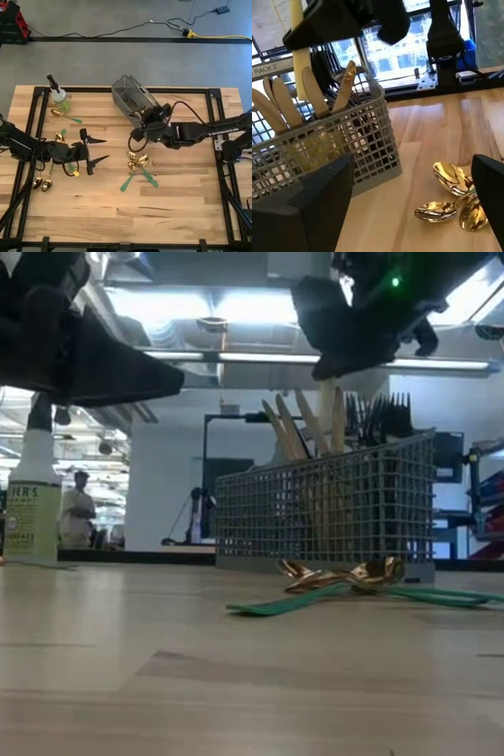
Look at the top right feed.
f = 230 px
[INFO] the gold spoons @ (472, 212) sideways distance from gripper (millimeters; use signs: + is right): 85
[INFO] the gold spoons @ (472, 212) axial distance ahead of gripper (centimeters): 11.4
